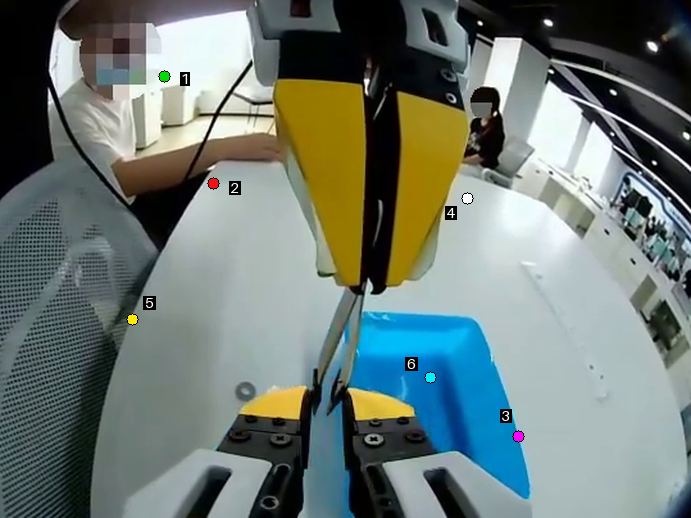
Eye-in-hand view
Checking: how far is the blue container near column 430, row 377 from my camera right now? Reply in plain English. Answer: Estimated at 22.0 centimetres.
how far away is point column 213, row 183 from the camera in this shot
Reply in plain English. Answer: Its depth is about 41.4 centimetres.
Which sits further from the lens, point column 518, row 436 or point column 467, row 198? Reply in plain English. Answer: That would be point column 467, row 198.
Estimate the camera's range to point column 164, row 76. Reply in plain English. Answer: Somewhere near 279.5 centimetres.
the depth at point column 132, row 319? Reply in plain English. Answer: About 19.3 centimetres.
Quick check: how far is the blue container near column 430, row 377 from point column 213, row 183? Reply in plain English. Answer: ~42.9 centimetres
